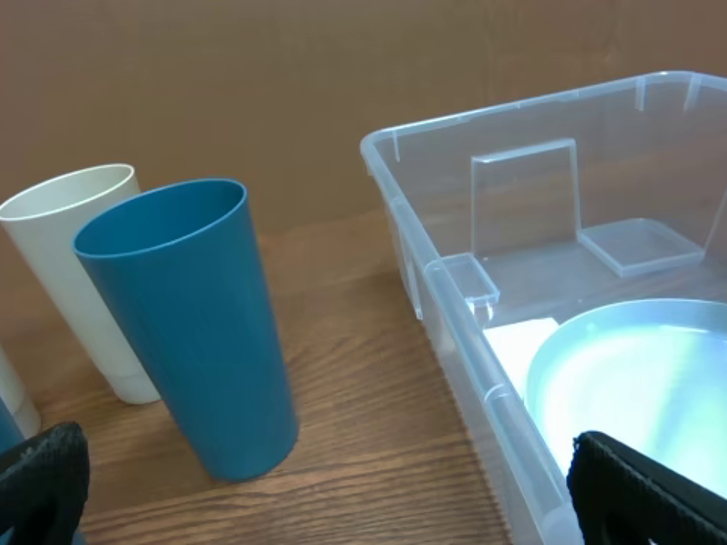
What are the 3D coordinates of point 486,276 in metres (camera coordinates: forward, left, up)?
(0.441, -0.108, -0.003)

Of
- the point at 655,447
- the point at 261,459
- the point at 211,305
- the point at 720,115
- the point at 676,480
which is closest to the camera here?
the point at 676,480

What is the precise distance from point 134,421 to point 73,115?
35.3 centimetres

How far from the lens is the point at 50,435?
8.1 centimetres

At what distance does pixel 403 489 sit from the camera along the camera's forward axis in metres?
0.28

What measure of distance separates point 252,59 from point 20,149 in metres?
0.28

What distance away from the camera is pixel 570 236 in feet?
1.53

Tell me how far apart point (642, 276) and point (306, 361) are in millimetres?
278

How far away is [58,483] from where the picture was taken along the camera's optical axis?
0.08m

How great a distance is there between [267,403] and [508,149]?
28.9 centimetres

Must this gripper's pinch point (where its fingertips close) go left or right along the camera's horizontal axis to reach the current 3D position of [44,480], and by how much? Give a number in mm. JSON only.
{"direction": "left", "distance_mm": 45}

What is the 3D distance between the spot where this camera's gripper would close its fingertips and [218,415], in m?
0.19

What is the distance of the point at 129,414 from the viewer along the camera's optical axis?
0.36 metres

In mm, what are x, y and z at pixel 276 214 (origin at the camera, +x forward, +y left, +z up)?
(606, 109, 72)

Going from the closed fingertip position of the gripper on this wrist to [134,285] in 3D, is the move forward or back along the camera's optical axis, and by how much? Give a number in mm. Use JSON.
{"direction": "forward", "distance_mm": 119}

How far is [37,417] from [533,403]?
1.192ft

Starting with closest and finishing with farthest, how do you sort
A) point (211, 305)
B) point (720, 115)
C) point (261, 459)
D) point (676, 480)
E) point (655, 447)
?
point (676, 480) → point (211, 305) → point (655, 447) → point (261, 459) → point (720, 115)

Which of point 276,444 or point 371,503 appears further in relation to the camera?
point 276,444

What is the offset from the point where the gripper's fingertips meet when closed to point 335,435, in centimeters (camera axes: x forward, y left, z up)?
(22.2, 1.2, -7.1)

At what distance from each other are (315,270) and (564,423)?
11.39 inches

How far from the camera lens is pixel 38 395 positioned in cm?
40.1

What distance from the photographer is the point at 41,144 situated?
1.707 feet

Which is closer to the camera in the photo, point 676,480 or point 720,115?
point 676,480

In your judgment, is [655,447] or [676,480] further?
[655,447]

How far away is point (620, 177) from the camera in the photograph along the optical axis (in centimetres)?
44.9

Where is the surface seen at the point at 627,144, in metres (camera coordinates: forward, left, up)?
(0.437, -0.228, 0.111)

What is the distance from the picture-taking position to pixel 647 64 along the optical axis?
1.944ft
